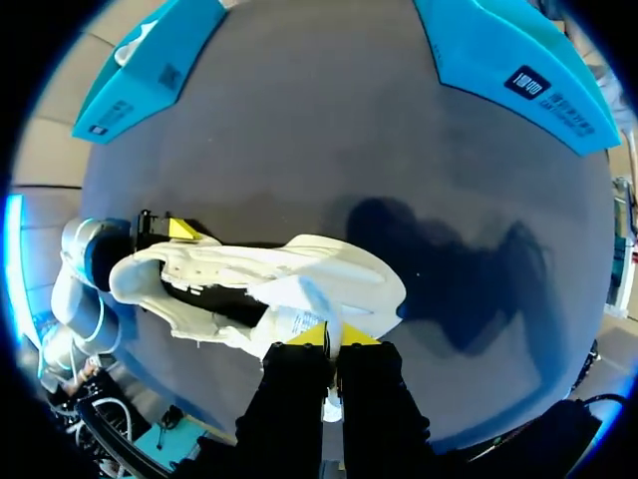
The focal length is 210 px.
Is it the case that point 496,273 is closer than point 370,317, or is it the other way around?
point 370,317

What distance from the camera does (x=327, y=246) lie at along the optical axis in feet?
0.64

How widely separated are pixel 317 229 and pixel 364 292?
0.09 meters

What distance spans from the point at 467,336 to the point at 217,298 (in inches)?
11.64

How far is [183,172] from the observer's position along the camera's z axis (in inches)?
8.81

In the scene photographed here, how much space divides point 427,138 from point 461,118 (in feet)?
0.21

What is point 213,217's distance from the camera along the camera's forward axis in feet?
0.73

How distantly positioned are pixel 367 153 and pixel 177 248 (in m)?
0.21

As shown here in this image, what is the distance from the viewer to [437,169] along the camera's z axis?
0.645ft

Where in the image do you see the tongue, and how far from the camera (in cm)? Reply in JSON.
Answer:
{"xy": [297, 297], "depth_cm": 11.9}

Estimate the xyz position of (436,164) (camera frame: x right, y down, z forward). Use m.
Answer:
(0.111, -0.088, 0.196)

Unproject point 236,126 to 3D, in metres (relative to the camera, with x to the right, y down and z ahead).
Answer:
(-0.121, -0.149, 0.212)

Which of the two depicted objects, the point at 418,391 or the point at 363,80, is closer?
the point at 363,80

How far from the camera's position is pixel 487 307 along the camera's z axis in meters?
0.20

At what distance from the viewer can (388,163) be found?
7.93 inches

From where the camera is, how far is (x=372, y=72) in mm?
192

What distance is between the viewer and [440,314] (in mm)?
208

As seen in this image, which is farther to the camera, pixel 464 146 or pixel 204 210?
pixel 204 210
